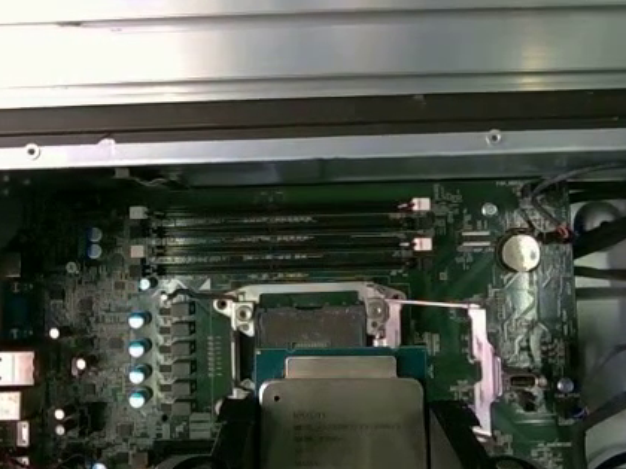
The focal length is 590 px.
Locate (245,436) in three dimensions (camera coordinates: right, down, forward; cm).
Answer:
(-1.5, 4.5, 13.4)

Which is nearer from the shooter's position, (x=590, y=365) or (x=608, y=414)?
(x=608, y=414)

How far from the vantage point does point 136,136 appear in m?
0.175

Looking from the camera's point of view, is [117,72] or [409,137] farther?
[117,72]

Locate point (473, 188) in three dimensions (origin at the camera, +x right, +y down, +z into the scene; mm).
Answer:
(88, -25, 322)

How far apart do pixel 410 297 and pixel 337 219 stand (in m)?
0.057

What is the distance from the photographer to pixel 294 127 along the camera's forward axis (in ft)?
0.573

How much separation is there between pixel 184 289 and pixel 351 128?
17.9 cm

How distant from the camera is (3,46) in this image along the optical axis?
0.346m

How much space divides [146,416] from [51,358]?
6.1cm

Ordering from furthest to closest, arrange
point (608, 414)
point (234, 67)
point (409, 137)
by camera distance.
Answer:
point (234, 67)
point (608, 414)
point (409, 137)

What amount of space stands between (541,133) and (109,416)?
0.869ft

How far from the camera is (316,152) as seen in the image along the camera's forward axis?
175 mm

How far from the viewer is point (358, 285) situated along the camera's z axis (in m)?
0.320

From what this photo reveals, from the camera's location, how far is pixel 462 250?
0.322 meters

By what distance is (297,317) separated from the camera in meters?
0.318

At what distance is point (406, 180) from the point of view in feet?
1.053

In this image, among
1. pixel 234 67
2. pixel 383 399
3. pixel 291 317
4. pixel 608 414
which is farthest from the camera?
pixel 234 67

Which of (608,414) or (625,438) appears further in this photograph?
(625,438)

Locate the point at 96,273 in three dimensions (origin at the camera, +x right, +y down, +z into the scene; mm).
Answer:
(-119, 21, 324)

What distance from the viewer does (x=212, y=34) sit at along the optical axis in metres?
0.346

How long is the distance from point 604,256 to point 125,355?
10.75 inches

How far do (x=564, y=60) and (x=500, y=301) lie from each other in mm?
150
